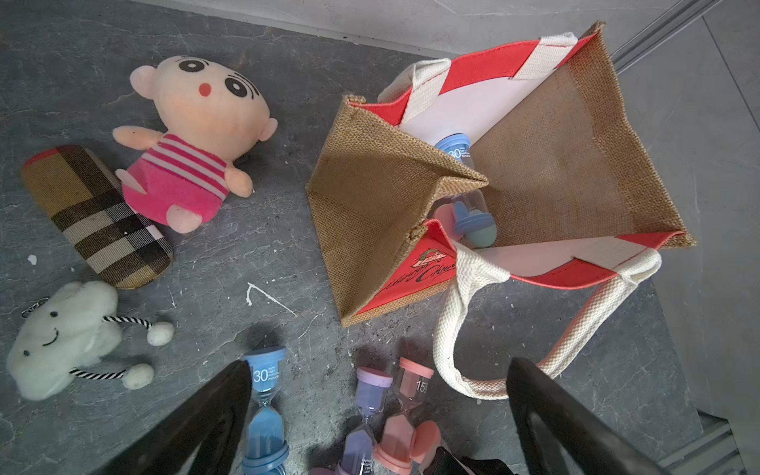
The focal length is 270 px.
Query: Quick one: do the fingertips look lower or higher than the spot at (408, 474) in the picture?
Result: The fingertips are higher in the picture.
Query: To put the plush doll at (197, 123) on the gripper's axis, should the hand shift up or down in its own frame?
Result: To aim directly at the plush doll at (197, 123), the end effector must shift, in its own frame, up.
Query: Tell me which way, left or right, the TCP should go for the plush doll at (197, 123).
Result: Should be left.
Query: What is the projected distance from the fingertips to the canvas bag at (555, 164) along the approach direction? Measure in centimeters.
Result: 21.2 cm ahead.
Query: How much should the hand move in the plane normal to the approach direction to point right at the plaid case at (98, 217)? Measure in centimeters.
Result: Aligning the claw with the plaid case at (98, 217) in the gripper's own frame takes 27.9 cm to the left and 2.3 cm down.
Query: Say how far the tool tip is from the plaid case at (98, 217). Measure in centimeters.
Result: Approximately 33.1 cm.
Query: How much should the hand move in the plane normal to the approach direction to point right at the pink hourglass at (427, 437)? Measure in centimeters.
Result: Move 5.6 cm to the right and 25.3 cm down.
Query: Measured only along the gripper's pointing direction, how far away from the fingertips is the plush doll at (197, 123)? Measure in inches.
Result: Looks like 8.8 in.
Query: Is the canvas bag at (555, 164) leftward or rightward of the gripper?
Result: Should be right.
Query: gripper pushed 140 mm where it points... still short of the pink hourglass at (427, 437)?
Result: no
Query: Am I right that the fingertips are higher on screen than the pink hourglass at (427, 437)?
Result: Yes.
